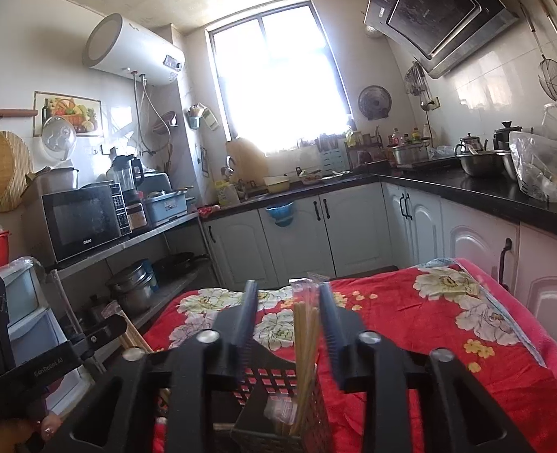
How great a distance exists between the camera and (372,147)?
1.831 m

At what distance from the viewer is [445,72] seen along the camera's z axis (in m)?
1.019

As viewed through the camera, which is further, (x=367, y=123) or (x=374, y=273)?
(x=367, y=123)

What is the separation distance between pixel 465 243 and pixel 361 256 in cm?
105.8

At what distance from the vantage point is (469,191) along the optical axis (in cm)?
44.6

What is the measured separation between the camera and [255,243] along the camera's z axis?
168.8cm

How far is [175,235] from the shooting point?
179.1 centimetres

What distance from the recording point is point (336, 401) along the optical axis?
24.7 centimetres

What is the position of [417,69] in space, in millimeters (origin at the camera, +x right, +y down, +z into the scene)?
(1015, -1173, 1363)

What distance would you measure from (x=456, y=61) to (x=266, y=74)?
1.697 m

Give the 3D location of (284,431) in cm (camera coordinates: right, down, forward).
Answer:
(0.2, 14.9, 13.7)

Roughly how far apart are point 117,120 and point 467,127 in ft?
7.519

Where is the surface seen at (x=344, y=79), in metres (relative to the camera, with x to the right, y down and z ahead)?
(0.558, -1.279, 1.835)

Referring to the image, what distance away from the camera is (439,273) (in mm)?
439

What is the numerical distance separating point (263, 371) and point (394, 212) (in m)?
1.310

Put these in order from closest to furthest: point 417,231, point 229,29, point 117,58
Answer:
point 417,231 < point 117,58 < point 229,29

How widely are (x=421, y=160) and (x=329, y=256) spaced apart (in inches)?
33.77

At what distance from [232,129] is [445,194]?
1.999m

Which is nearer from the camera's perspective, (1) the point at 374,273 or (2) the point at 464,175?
(2) the point at 464,175

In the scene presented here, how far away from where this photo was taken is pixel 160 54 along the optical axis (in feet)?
4.520

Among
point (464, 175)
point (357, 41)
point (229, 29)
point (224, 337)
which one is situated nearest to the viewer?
point (224, 337)

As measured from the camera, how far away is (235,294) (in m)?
0.636

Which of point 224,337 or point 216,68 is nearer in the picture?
point 224,337
